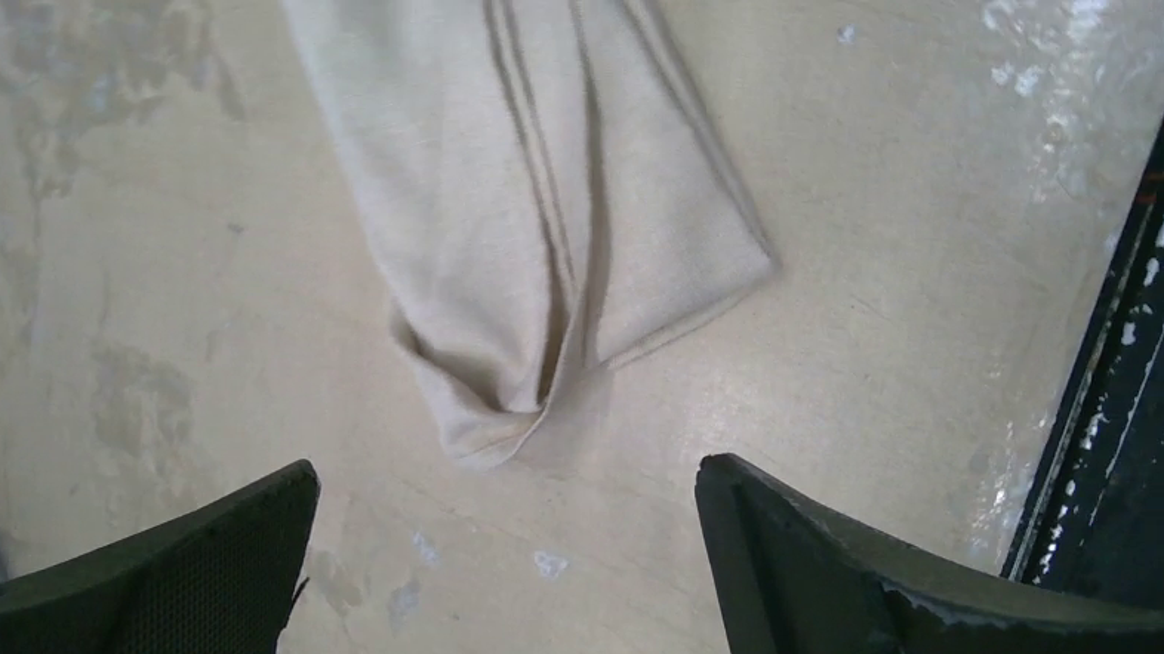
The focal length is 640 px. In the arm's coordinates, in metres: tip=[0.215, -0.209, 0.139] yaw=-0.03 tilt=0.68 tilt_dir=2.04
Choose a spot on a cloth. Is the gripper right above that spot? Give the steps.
Cloth: at (560, 222)
Where the gripper would land: (645, 350)
Offset right in the picture ≈ -0.038 m
Offset up in the picture ≈ 0.053 m
Picture right, in the arm's axes = (cos(yaw), sin(yaw)) = (cos(-0.03), sin(-0.03)) = (1.000, -0.030)
Picture up, in the arm's axes = (-sin(yaw), cos(yaw)) = (0.030, 1.000)
Move = offset right * picture right + offset up * picture up = -0.038 * (1.000, -0.030) + 0.053 * (0.030, 1.000) = (-0.036, 0.054) m
New position = tip + move = (0.215, -0.209) + (-0.036, 0.054) = (0.179, -0.155) m
Distance to move = sqrt((-0.036)^2 + 0.054^2) = 0.065 m
Lined up (within 0.02 m)? 0.065 >= 0.02, so no
